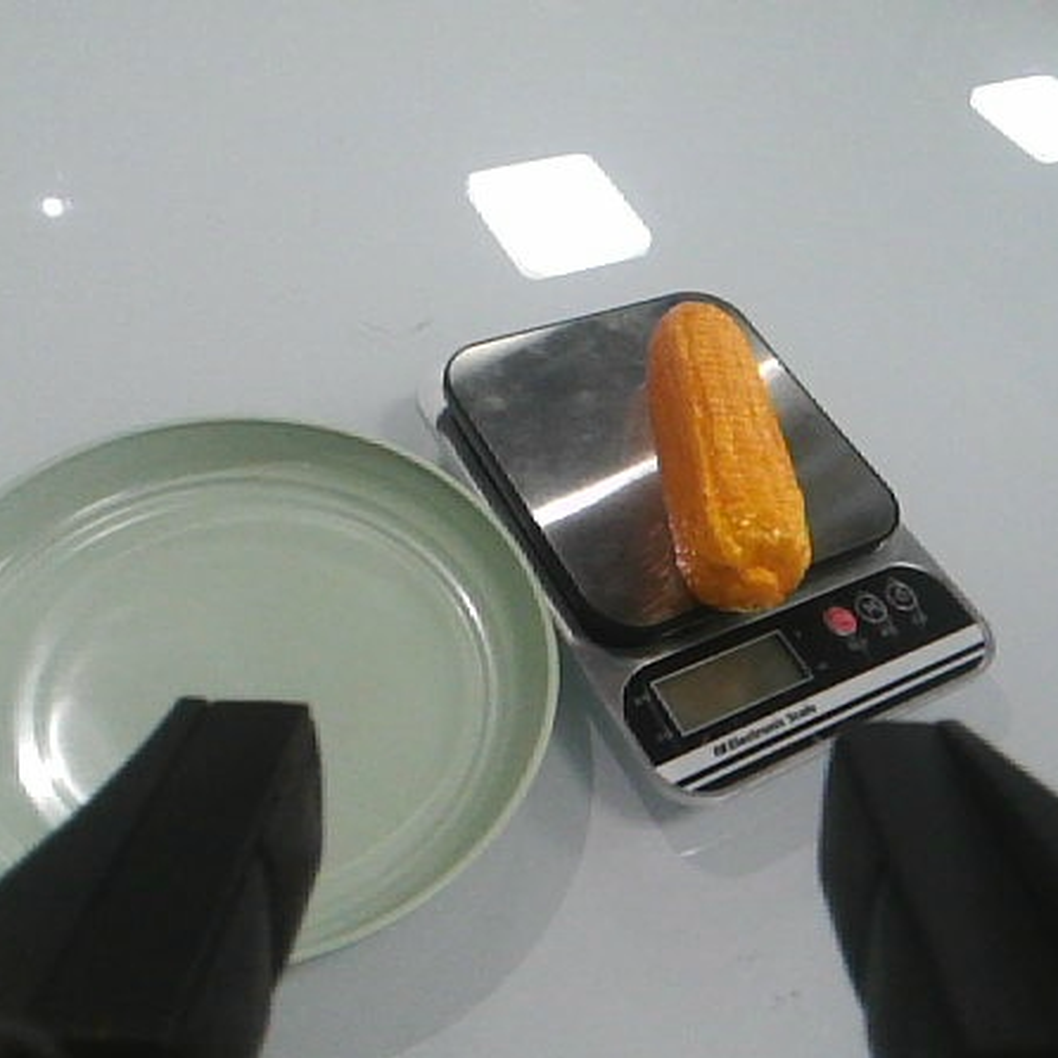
Is the scale at (719, 700) closer to the image's left edge than to its right edge?
No.
Which side of centre, left or right, is the only one the corn is absent from?
Left.
